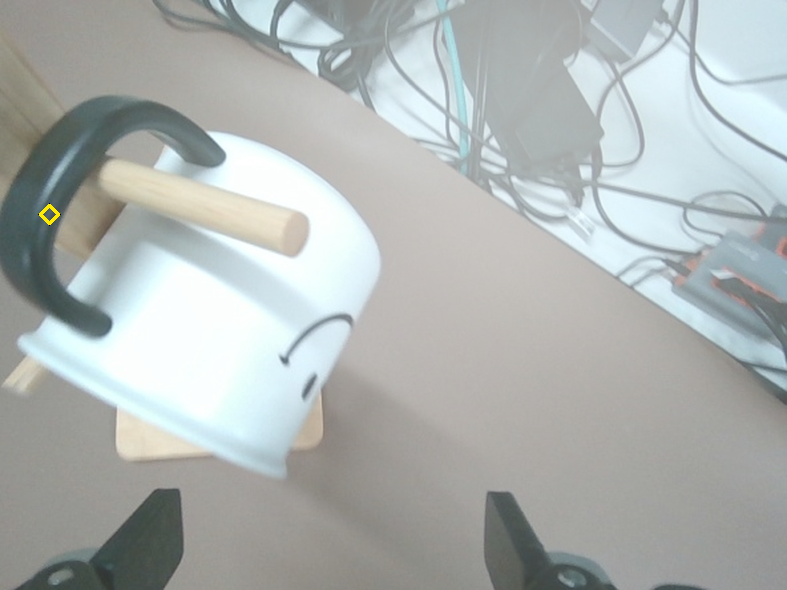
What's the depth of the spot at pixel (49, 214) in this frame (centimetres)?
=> 11.6 cm
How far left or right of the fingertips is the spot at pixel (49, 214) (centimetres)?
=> 6.1 cm to the left
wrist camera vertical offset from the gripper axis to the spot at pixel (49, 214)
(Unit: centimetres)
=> 9.1 cm up
